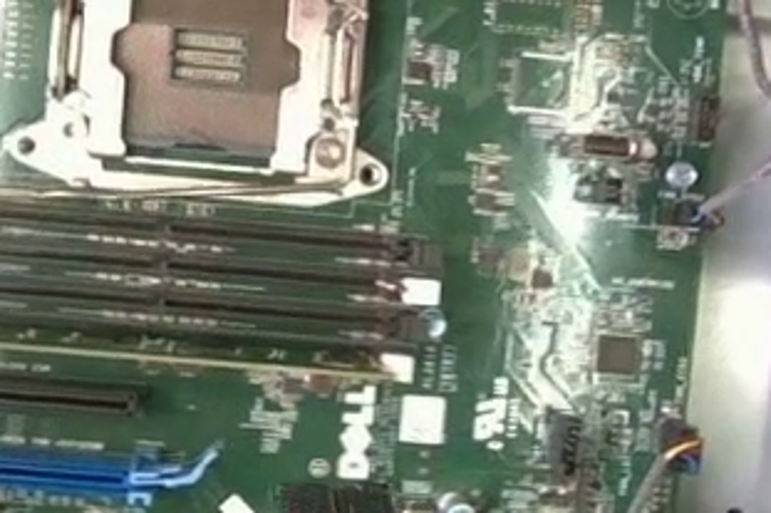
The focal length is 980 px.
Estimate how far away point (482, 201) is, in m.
0.27
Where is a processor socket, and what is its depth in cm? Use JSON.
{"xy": [209, 35], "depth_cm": 26.6}
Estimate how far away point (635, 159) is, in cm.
26.5
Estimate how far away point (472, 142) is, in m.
0.27
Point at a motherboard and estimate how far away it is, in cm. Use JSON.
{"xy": [164, 159], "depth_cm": 26.5}
